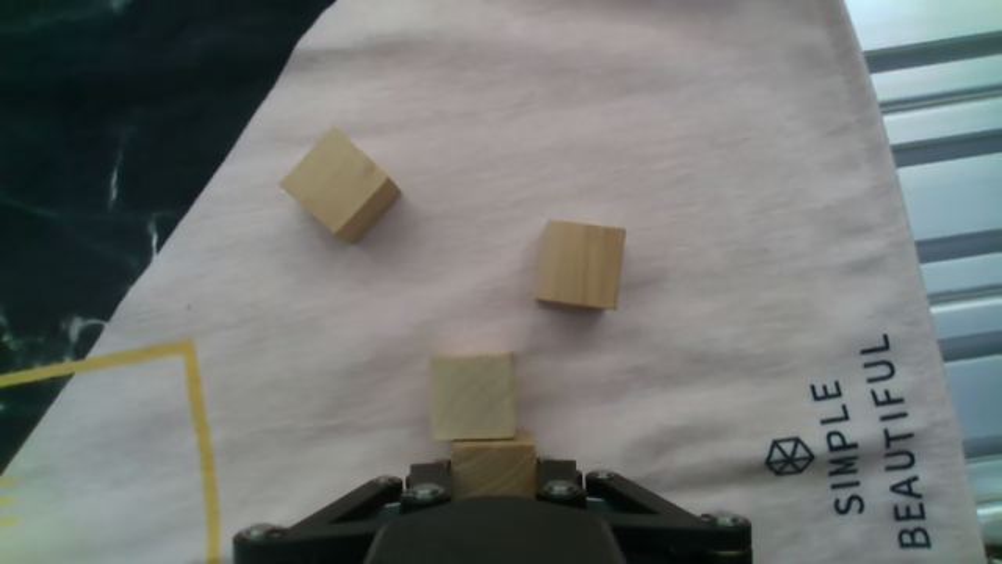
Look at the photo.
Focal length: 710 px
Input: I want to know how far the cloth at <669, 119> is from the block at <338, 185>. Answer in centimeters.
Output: 13.6
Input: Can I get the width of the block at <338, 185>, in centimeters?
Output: 3.6
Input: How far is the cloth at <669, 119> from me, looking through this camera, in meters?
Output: 0.291
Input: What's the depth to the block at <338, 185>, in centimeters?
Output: 26.4
